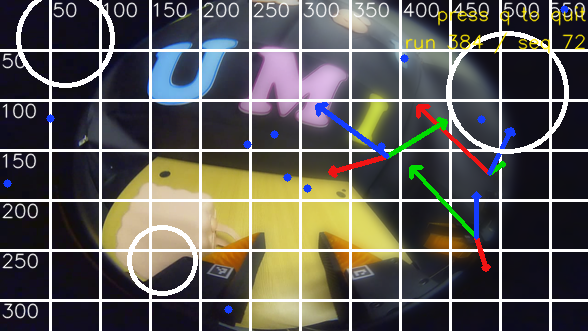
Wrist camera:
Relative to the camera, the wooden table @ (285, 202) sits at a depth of 0.560 meters.
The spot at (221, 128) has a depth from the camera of 0.481 meters.
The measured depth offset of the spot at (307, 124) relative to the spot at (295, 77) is 0.123 meters.
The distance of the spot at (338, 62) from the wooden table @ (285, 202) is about 0.661 meters.
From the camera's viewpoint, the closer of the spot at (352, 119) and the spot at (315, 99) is the spot at (315, 99).
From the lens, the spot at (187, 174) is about 0.526 meters away.
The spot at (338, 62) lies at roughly 0.403 meters from the camera.
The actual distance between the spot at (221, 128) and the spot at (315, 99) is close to 0.365 meters.
